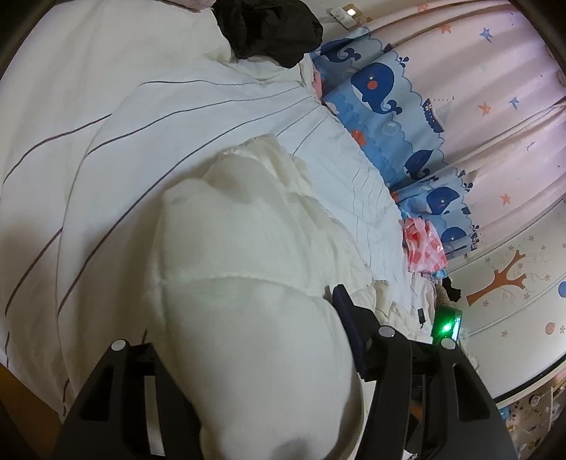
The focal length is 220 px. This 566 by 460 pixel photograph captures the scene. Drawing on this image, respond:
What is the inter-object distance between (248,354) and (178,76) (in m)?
0.33

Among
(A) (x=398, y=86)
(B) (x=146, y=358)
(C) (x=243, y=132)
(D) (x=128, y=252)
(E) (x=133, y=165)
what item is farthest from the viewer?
(A) (x=398, y=86)

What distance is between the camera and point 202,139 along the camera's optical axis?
0.23 meters

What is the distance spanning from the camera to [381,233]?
2.238 ft

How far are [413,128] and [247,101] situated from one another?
0.93 m

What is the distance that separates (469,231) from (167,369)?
175.0 centimetres

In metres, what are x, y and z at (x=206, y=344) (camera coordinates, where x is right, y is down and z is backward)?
(-0.025, 0.035, -0.061)

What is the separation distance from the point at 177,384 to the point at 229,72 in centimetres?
54.9

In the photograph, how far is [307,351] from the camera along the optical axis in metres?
0.07

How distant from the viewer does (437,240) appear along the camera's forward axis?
103.0 centimetres

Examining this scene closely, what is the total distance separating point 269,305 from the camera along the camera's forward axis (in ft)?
0.25

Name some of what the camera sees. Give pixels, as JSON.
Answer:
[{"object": "orange tree decal", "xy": [509, 279]}, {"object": "cream quilt", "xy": [247, 283]}, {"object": "bed", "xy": [88, 124]}]

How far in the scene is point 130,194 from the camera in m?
0.12

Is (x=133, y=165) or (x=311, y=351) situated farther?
(x=133, y=165)

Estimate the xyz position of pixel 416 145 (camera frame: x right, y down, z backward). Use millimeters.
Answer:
(715, -488, -930)

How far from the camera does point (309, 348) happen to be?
7.3 centimetres

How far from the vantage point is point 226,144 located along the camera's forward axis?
26.5 cm

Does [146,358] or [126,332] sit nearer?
[146,358]
